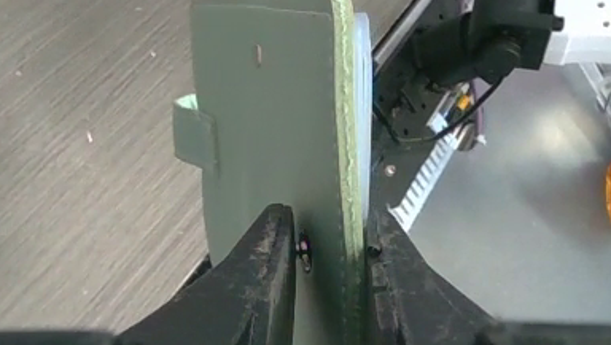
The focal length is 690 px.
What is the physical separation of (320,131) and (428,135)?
0.54 metres

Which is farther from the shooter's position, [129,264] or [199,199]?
[199,199]

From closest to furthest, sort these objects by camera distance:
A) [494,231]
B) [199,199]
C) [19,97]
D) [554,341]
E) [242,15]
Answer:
1. [554,341]
2. [242,15]
3. [19,97]
4. [199,199]
5. [494,231]

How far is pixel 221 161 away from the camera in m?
0.19

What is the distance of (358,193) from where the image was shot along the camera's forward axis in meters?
0.12

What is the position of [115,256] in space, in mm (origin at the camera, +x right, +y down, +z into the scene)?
(-121, 54, 449)

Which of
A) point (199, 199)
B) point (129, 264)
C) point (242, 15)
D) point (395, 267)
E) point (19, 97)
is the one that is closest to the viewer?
point (395, 267)

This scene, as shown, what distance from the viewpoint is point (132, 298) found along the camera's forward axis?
45.2cm

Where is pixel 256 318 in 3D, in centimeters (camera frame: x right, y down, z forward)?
(-0.6, 1.8, 8.7)

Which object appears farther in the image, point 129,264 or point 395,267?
point 129,264

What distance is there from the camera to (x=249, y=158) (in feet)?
0.56

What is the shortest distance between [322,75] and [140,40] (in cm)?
38.7

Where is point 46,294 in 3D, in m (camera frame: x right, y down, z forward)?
(-0.153, 0.072, 0.419)

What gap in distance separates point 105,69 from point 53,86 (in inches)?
1.52

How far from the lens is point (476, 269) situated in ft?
2.24

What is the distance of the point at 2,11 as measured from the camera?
16.78 inches

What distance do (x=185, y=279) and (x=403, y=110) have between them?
267 mm

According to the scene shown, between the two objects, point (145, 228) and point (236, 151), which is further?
point (145, 228)

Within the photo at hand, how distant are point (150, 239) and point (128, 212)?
2.4 centimetres

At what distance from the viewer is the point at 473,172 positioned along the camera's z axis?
703mm

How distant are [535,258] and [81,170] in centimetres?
50.9

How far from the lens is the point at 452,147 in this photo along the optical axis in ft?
2.26

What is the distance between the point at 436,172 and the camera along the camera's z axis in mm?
663
